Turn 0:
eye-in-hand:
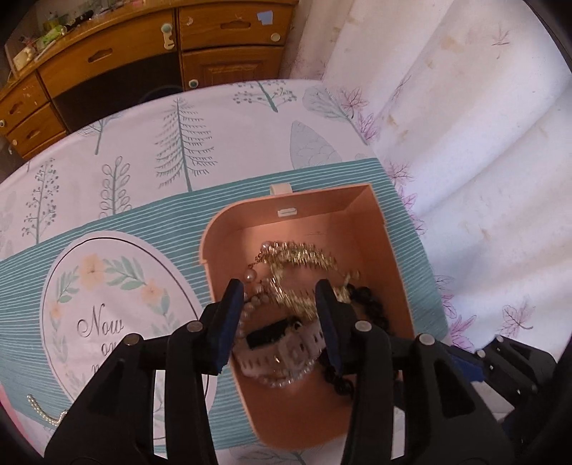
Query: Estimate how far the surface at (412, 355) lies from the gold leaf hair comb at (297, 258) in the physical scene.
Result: About 124 mm.
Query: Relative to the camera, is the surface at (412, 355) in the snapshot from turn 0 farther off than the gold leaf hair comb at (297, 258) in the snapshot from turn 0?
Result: No.
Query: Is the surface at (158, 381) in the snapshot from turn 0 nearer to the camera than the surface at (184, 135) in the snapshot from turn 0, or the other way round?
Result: The surface at (158, 381) in the snapshot from turn 0.
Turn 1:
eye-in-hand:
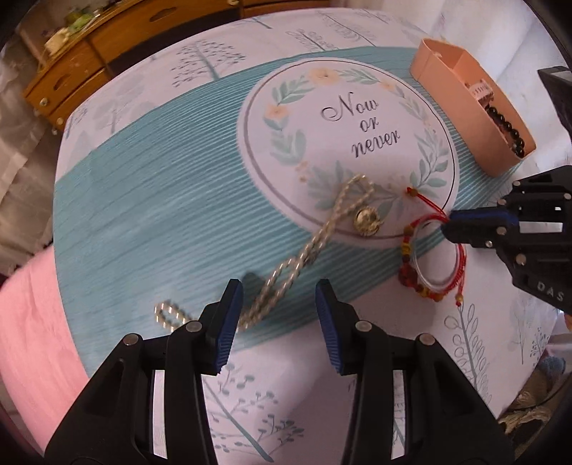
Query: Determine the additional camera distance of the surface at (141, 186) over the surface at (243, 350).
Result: About 31 mm.
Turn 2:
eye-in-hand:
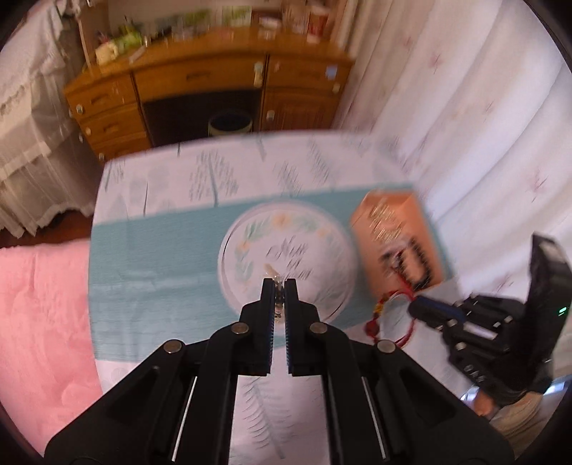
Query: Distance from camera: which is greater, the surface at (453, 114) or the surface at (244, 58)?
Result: The surface at (244, 58).
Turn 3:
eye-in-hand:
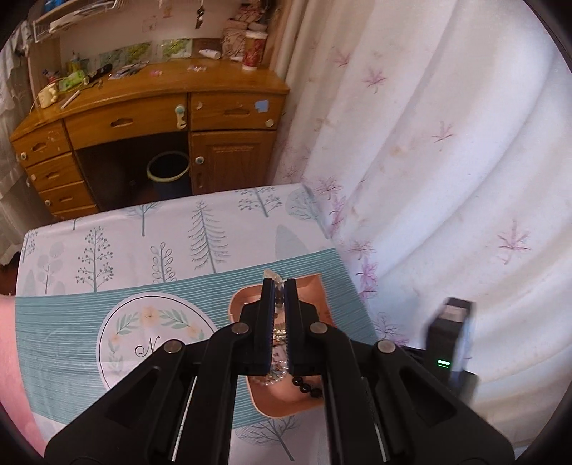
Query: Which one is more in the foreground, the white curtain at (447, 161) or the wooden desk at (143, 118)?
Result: The white curtain.
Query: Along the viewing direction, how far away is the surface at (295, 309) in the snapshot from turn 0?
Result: About 163 mm.
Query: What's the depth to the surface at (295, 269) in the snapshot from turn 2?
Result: About 317 mm.
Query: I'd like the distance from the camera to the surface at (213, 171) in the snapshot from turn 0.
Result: About 199 mm.
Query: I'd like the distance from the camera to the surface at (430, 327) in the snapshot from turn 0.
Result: About 180 mm.
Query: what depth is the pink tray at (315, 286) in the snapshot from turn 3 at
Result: About 317 mm.
